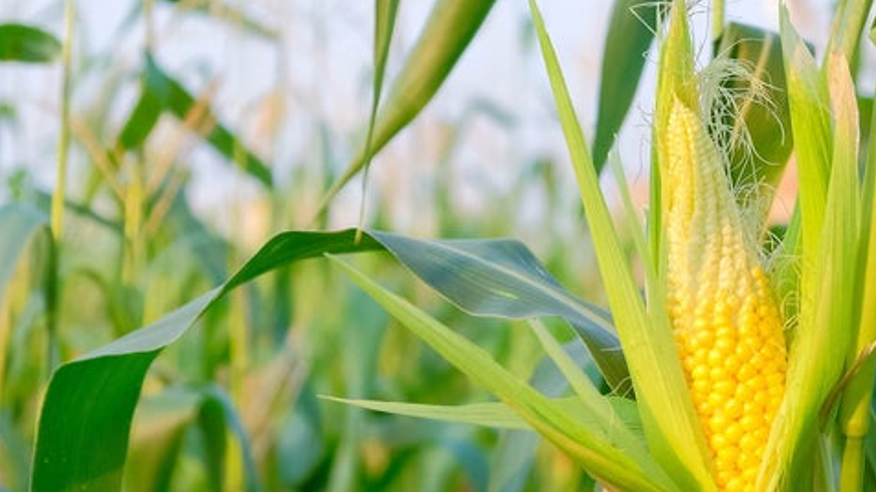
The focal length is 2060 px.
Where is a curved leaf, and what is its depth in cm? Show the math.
Position in the image: (507, 289)
Edges: (371, 232), (625, 360)
Size in pixels = √((625 - 371)² + (360 - 232)²) = 284 px
Real size ≈ 10.1 cm
Depth = focal length · real size / size in pixels = 2060 · 10.1 / 284 = 73.3 cm
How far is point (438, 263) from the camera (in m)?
0.733
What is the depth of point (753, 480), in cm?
62.3
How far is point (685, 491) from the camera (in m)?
0.622
